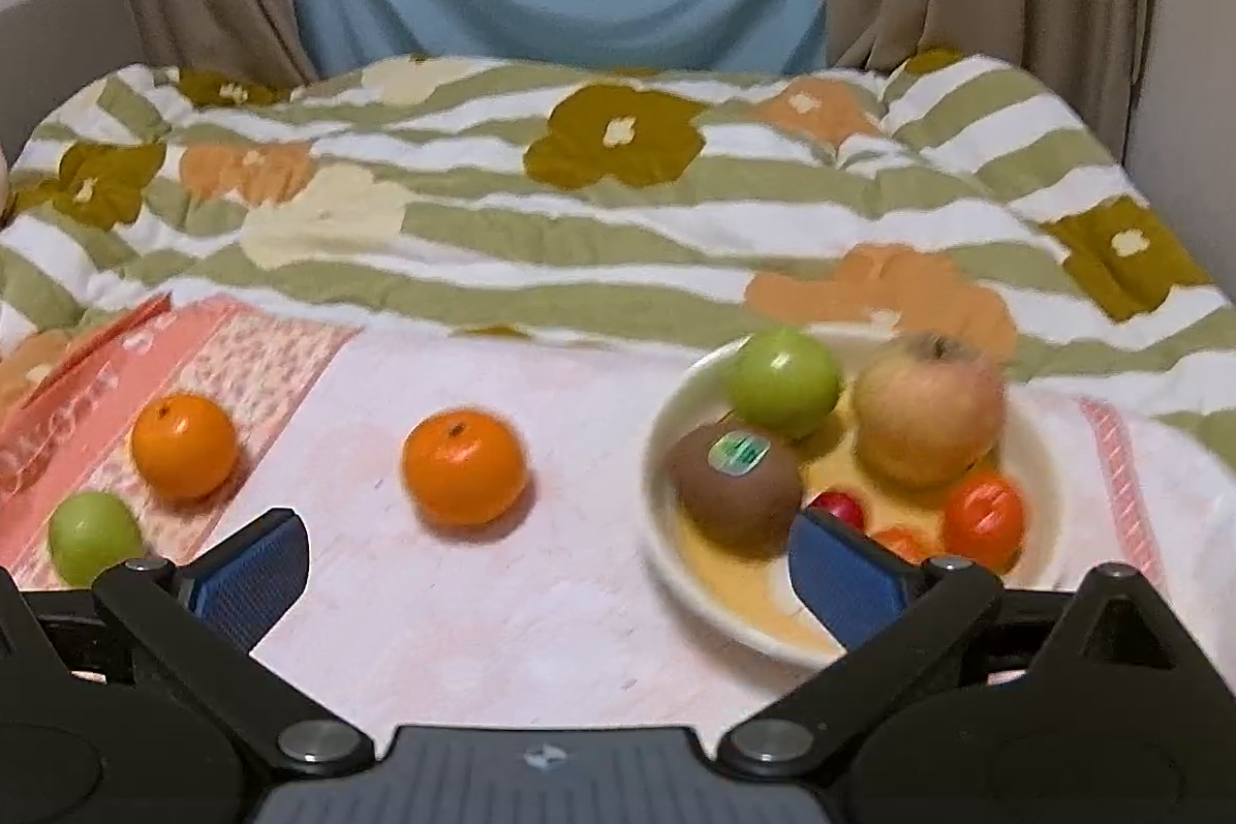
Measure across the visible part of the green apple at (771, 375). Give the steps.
Actual size ≈ 5.3 cm
Opposite edges: (734, 359), (836, 405)
Size in the image = √((836 − 734)² + (405 − 359)²) = 112 px
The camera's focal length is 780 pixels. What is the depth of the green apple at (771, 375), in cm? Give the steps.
Distance from the camera = focal length × actual size / size in the image = 780 × 5.3 / 112 = 36.9 cm
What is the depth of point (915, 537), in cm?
27.3
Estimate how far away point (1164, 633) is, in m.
0.060
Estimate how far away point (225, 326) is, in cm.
52.0
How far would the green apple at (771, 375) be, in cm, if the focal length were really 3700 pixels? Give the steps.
Distance from the camera = focal length × actual size / size in the image = 3700 × 5.3 / 112 = 175.1 cm
